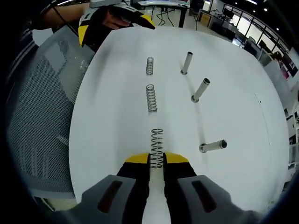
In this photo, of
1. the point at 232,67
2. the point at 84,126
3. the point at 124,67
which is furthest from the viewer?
the point at 232,67

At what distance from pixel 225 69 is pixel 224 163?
0.288 m

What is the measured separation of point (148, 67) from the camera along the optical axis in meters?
0.216

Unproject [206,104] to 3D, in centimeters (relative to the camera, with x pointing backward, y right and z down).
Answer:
(-18.5, 11.0, -1.3)

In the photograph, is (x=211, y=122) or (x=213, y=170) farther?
(x=211, y=122)

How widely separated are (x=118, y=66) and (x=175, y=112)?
0.582ft

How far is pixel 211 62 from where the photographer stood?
0.257 meters

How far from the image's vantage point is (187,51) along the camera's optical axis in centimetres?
27.1

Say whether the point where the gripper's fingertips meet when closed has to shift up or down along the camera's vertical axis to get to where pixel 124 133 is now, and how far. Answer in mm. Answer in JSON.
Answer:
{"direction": "up", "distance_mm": 23}

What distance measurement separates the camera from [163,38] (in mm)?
306

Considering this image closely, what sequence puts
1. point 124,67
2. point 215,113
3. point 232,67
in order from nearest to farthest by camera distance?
point 215,113 < point 124,67 < point 232,67

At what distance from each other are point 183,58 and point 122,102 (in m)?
0.208

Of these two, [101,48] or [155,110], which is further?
[101,48]

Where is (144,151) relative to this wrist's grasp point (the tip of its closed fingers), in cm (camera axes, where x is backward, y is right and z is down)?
(-1.9, -1.8, 0.3)

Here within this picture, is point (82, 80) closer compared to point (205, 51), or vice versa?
point (82, 80)

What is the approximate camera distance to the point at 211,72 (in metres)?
0.232

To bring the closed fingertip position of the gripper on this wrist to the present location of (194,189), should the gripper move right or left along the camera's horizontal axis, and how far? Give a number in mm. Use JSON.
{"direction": "right", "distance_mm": 21}

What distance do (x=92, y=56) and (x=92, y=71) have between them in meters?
0.099

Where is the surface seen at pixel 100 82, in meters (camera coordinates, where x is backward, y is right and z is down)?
(-0.202, -0.123, -0.065)

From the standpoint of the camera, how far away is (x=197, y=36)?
36.0 centimetres

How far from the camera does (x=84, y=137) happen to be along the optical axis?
147 mm

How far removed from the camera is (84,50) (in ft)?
0.718

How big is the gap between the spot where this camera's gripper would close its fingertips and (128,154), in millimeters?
46

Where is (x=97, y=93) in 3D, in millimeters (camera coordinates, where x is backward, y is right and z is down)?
(-188, -121, -36)

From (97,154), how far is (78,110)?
0.108 m

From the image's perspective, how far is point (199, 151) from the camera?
0.475 feet

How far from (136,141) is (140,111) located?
5.3cm
